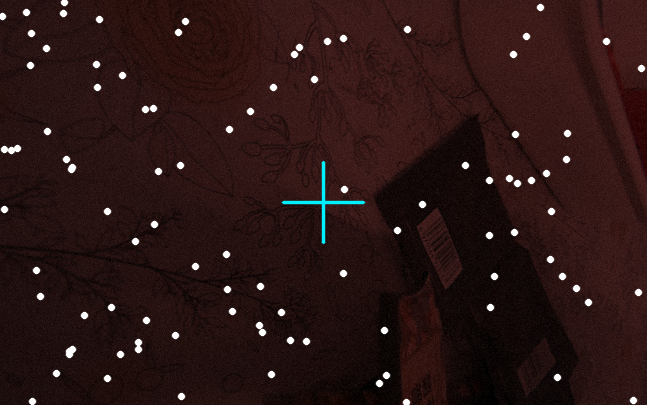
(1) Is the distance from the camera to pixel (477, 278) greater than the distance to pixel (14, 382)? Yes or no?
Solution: Yes.
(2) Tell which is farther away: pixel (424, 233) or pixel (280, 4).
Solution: pixel (424, 233)
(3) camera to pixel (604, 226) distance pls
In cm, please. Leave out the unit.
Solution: 32.7
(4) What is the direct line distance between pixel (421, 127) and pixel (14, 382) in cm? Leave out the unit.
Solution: 15.5
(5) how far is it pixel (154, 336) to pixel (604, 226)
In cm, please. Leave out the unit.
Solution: 42.3
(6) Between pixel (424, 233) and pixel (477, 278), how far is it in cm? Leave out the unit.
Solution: 4.7
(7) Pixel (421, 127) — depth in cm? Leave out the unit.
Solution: 16.1
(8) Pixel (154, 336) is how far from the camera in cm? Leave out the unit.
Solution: 9.8
